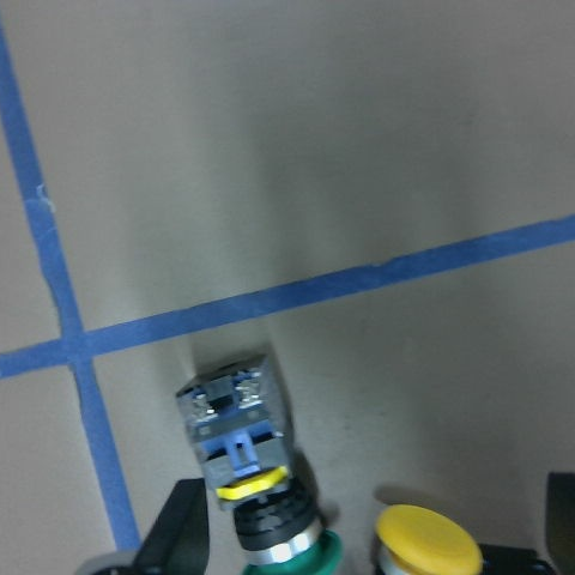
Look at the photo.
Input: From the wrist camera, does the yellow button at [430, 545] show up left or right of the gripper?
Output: right
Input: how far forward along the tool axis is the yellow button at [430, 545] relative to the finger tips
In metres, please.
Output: 0.029
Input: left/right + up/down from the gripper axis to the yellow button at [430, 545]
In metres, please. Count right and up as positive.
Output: 0.023, -0.035
